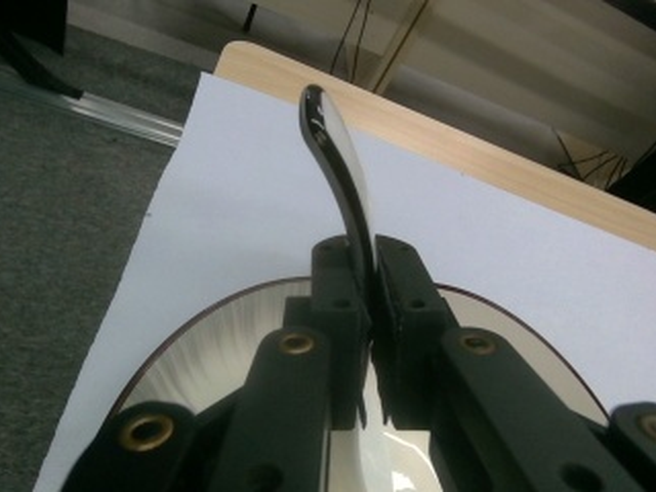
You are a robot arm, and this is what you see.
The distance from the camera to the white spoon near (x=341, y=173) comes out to 0.08 m.
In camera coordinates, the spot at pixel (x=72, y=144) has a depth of 1.04 m.
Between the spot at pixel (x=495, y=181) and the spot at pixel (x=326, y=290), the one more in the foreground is the spot at pixel (x=326, y=290).
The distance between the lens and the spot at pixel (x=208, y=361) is 0.16 m.
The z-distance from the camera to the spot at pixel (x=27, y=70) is 1.04 m.
